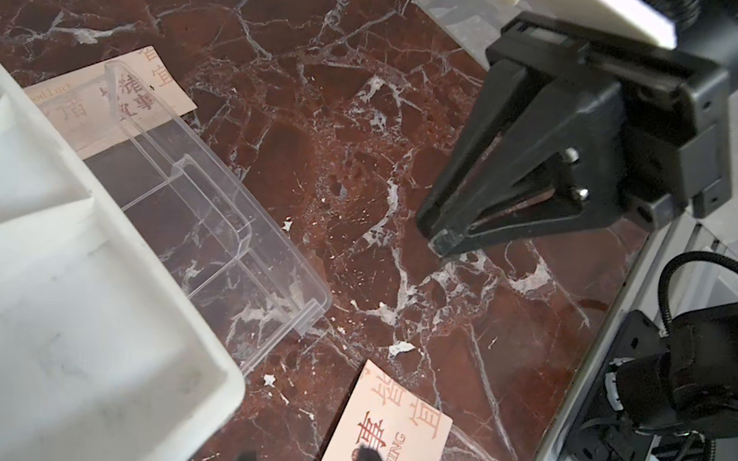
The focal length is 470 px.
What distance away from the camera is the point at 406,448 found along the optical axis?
0.429 meters

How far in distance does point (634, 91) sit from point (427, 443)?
33.8 centimetres

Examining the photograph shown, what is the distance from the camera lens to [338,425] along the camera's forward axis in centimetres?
40.9

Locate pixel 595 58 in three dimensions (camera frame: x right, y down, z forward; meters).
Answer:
(0.088, -0.065, 0.198)

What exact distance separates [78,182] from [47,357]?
6.8cm

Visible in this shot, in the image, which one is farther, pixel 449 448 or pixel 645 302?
pixel 645 302

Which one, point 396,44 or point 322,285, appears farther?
point 396,44

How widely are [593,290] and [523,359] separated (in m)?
0.144

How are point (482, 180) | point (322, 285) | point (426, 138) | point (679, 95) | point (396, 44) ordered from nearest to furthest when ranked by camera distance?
point (679, 95) < point (482, 180) < point (322, 285) < point (426, 138) < point (396, 44)

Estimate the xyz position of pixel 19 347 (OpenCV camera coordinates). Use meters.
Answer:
(-0.137, 0.043, 0.169)

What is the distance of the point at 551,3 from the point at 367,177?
366 millimetres

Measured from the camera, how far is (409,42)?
66.8 centimetres

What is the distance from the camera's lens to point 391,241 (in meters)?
0.515

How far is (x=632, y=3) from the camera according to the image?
0.173 metres

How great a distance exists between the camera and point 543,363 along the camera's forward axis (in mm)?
529

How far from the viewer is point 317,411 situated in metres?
0.411

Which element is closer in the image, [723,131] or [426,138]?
[723,131]

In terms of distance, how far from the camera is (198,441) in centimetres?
14.9

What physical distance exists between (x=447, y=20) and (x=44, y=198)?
0.718 m

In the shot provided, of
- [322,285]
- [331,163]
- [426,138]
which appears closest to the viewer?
[322,285]

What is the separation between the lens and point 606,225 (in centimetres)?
22.4

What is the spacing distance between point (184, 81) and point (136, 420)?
0.405 metres

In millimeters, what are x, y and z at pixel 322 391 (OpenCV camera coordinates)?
(-44, 133, 420)
